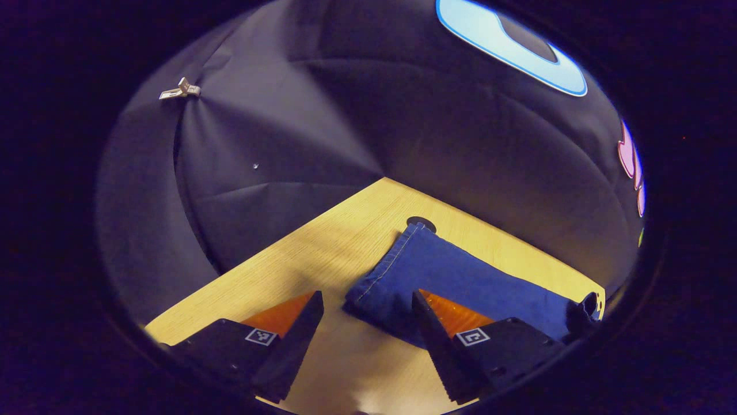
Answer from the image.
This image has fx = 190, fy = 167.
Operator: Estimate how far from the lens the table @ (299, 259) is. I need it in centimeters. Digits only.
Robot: 18.7
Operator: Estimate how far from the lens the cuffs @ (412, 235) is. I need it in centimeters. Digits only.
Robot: 25.2
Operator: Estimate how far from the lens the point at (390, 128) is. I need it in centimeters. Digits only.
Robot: 33.1
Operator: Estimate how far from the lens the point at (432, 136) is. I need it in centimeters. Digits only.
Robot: 29.9
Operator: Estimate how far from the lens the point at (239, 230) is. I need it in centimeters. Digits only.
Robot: 38.6
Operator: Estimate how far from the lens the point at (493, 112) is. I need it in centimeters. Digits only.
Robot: 20.0
